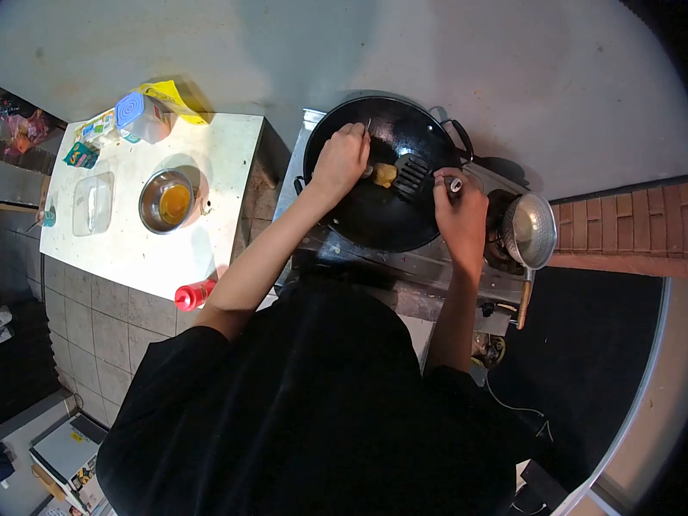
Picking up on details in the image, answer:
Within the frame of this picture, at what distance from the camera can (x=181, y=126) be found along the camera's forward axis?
0.648 metres

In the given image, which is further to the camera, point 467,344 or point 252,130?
point 252,130

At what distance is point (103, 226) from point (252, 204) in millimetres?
912

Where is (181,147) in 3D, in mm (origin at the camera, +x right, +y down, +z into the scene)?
(-494, -346, 652)

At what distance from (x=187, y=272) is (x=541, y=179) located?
3.764 feet

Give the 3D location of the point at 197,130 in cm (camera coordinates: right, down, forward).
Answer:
(-44.1, -39.9, 65.5)

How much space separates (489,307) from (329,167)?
0.590 metres

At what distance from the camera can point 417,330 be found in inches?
31.32

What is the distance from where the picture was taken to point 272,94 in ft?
1.829

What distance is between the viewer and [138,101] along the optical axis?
0.451m

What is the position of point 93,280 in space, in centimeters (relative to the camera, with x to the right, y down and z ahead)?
(-180.3, 16.9, 126.2)

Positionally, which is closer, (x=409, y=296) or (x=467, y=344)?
(x=467, y=344)

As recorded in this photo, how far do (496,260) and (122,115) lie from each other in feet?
3.569

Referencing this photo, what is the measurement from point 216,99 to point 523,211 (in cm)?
90.8

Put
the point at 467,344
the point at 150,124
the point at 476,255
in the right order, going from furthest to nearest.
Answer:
the point at 150,124, the point at 467,344, the point at 476,255

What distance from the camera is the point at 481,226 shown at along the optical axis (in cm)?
30.9

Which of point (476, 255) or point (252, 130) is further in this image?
point (252, 130)

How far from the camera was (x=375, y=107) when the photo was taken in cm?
51.5

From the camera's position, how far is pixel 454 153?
476 mm

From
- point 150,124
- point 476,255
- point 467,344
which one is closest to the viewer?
point 476,255

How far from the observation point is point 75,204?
22.90 inches

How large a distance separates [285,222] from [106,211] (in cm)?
77.3

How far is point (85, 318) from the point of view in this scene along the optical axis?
122.5 centimetres
